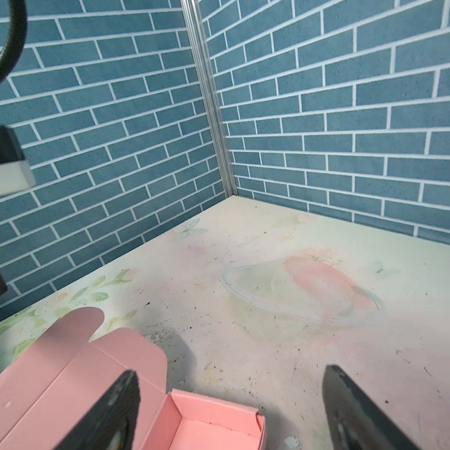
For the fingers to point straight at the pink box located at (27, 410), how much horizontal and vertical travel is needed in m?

left 0.174 metres, then down 0.140 metres

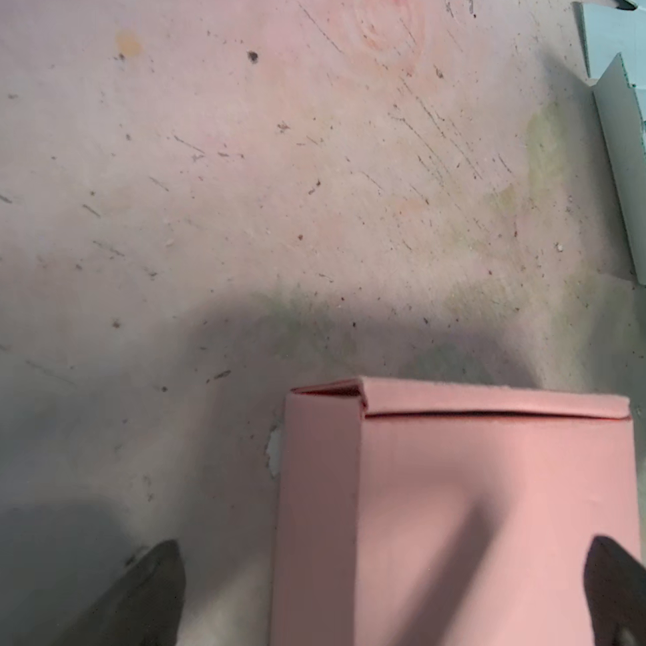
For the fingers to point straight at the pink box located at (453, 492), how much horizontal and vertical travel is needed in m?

right 0.018 metres, then up 0.005 metres

